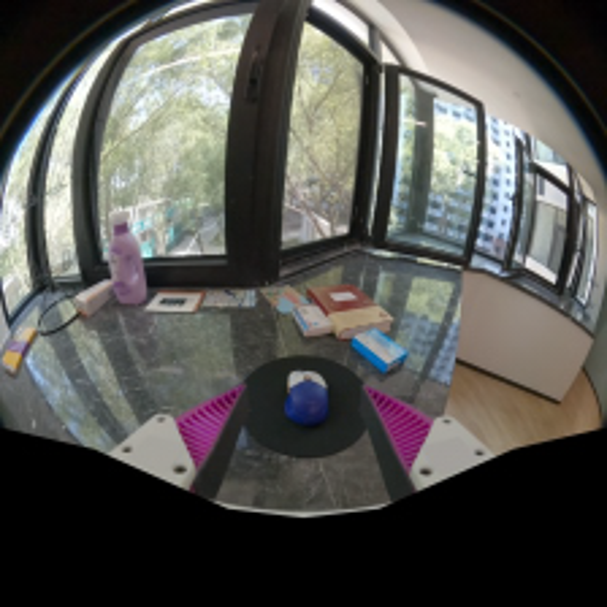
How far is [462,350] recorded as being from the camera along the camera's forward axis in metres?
1.606

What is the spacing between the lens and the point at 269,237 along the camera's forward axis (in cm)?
66.2

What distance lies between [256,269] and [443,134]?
1231mm

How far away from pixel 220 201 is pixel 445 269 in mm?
1142

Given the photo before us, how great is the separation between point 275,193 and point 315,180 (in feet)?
1.010

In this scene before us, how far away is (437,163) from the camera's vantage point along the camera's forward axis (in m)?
0.958

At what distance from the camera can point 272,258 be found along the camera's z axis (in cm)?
70.7

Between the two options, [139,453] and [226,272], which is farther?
[226,272]

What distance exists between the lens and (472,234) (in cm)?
108.5

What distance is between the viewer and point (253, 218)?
61.0 centimetres

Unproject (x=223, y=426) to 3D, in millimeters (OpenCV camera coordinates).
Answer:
(-39, 61, 100)

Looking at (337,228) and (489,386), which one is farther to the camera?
(489,386)

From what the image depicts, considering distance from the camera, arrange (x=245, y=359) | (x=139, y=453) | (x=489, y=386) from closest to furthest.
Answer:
(x=139, y=453)
(x=245, y=359)
(x=489, y=386)

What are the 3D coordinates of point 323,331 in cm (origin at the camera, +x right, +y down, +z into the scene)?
(4.5, 6.6, 53.4)

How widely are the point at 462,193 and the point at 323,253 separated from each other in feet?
2.964

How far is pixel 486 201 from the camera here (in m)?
1.156

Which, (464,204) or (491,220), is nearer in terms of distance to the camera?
(464,204)

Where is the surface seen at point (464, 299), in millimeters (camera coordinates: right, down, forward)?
(1208, -25, 1485)

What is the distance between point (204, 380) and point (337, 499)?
0.293 meters

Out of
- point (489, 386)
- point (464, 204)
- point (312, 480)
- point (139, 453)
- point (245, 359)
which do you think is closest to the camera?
point (139, 453)

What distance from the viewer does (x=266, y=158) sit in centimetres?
54.0

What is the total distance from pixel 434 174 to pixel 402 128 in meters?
0.305

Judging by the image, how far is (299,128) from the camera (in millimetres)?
646
